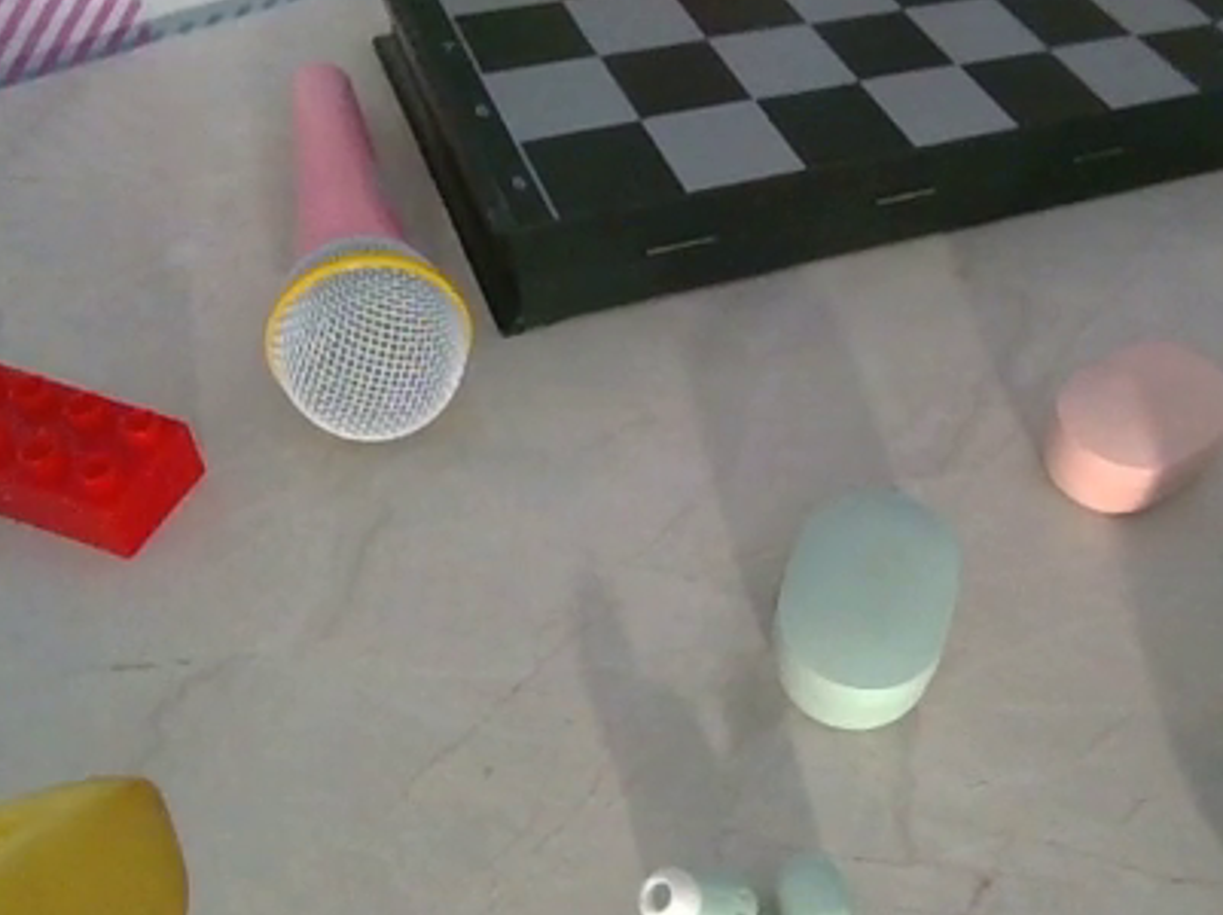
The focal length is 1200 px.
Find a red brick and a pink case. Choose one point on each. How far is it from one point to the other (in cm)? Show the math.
Red brick: at (47, 452), depth ≈ 29.1 cm
Pink case: at (1136, 425), depth ≈ 33.0 cm
Difference across the image ≈ 27.7 cm
Depth difference = 33.0 - 29.1 = 3.9 cm
Total distance = √(difference across the image² + depth difference²) = √(27.7² + 3.9²) = 28.0 cm
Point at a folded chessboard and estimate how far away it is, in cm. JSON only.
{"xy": [855, 59], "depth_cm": 42.0}
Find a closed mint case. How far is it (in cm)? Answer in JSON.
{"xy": [870, 608], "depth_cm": 27.9}
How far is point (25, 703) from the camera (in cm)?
27.0
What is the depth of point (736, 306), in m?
0.39
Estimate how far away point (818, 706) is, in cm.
27.5
